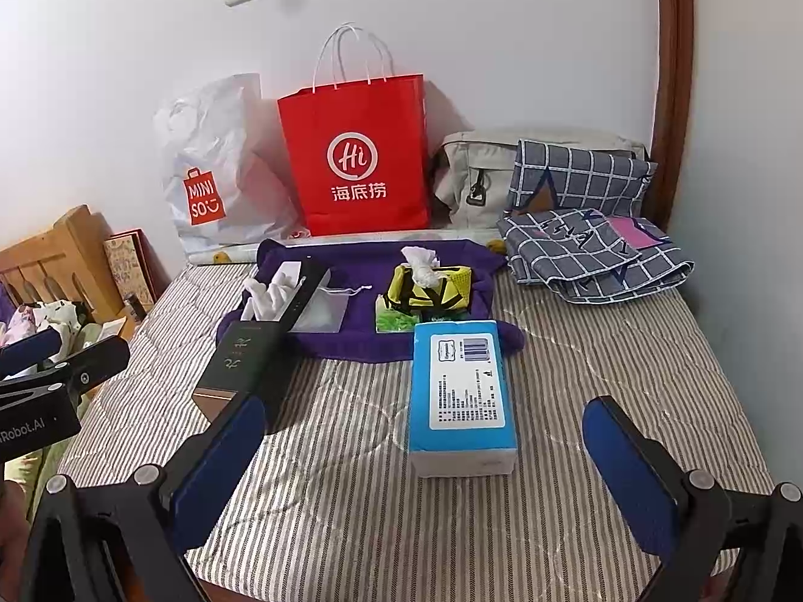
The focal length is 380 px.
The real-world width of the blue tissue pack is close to 0.089 metres.
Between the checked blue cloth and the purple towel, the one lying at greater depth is the purple towel.
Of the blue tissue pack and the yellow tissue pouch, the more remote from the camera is the yellow tissue pouch.
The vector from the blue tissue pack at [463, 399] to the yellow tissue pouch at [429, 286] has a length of 0.167 metres.
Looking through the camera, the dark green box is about 0.363 metres away.
